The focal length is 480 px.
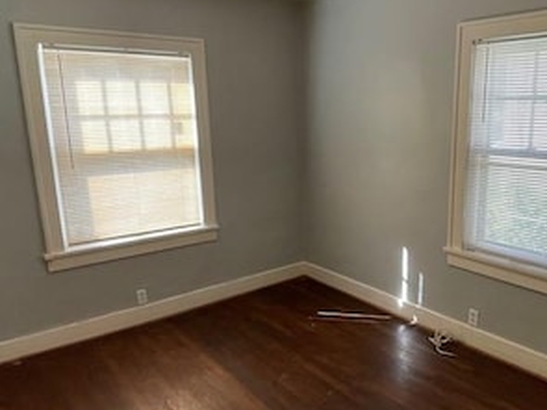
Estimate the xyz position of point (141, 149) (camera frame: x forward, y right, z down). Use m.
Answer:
(3.60, -0.93, -0.39)

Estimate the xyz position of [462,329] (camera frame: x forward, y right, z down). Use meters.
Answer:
(3.12, 1.31, 0.86)

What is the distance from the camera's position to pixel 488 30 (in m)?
2.70

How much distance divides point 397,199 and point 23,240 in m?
2.55

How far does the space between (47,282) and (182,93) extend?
1630 millimetres

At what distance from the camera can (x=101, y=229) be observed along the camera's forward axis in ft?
11.6

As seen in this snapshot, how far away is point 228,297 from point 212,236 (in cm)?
58

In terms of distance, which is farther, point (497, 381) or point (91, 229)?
point (91, 229)

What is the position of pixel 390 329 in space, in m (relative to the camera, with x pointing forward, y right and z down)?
(3.43, 0.88, 0.93)

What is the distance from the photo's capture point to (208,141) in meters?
3.85

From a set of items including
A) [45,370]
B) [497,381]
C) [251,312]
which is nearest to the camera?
[497,381]

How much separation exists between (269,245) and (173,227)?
0.93m

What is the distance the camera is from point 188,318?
12.5ft

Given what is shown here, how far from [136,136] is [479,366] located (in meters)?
2.81

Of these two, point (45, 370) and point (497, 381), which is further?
point (45, 370)

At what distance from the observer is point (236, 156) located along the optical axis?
13.2ft

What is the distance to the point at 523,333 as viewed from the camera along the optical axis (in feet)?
9.02

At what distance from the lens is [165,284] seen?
3.83m

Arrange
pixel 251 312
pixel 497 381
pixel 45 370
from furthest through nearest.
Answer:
pixel 251 312, pixel 45 370, pixel 497 381

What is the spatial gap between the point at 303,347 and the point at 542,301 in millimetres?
1560

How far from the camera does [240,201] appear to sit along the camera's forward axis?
412 cm

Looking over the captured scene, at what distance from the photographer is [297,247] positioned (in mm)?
4530
